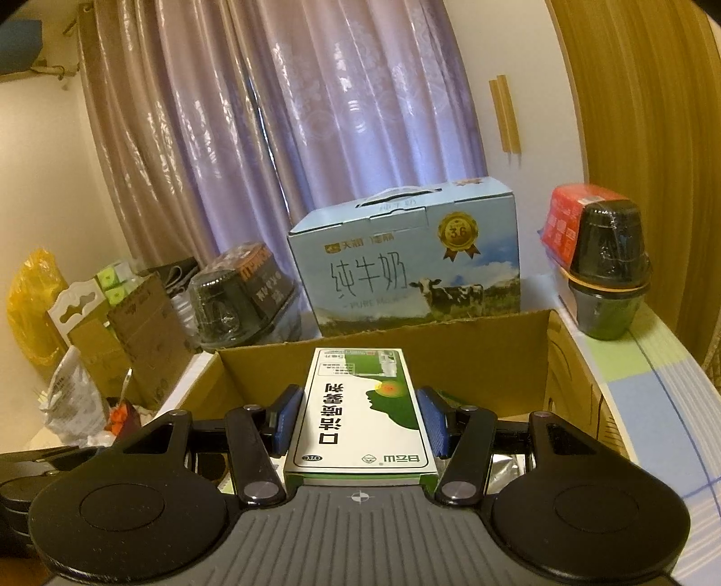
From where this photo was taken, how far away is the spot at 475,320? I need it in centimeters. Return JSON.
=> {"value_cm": 26.8}
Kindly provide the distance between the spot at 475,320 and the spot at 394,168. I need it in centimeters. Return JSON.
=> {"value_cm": 112.5}
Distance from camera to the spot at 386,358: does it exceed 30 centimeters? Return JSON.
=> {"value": false}
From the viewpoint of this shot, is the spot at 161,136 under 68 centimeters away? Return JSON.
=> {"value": false}
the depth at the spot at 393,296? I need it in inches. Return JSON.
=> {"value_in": 16.5}
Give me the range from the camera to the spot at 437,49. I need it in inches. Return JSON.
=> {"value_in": 37.6}
